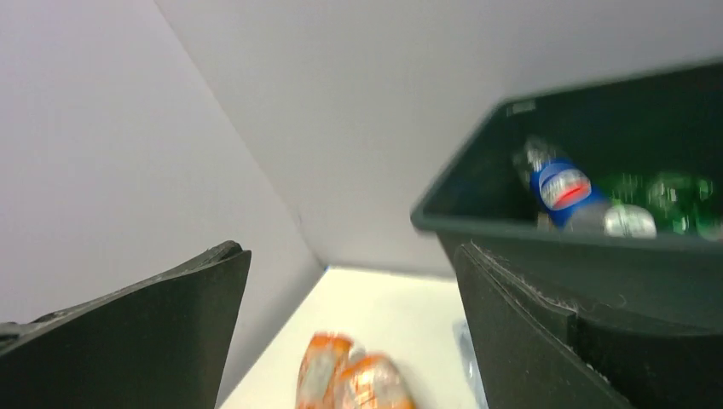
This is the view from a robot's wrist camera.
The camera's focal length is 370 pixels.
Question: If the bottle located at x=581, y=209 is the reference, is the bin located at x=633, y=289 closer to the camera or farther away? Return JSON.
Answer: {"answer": "closer"}

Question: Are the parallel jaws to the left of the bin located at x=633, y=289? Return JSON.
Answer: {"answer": true}

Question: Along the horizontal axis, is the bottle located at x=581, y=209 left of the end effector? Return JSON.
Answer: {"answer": false}

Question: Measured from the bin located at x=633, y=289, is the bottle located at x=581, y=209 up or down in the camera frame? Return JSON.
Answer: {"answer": "up"}

